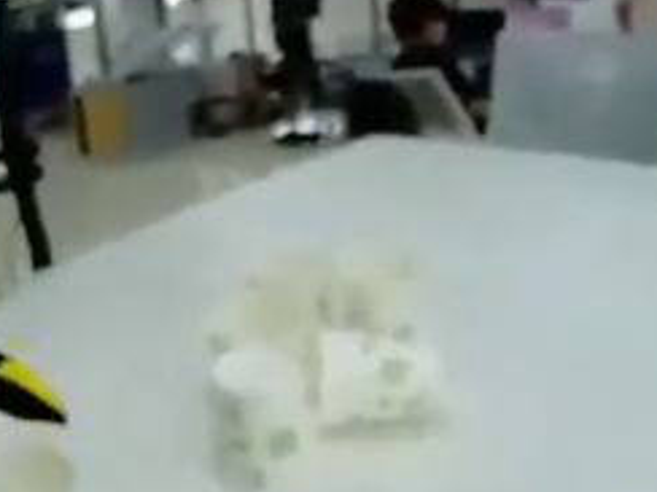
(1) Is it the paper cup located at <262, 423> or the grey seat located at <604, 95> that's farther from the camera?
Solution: The grey seat is more distant.
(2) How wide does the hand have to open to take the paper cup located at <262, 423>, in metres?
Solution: I'd say 0.055 metres.
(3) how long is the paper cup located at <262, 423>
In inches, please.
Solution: 3.3 inches.
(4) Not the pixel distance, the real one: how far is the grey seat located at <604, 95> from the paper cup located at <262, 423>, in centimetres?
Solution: I get 104.7 centimetres.
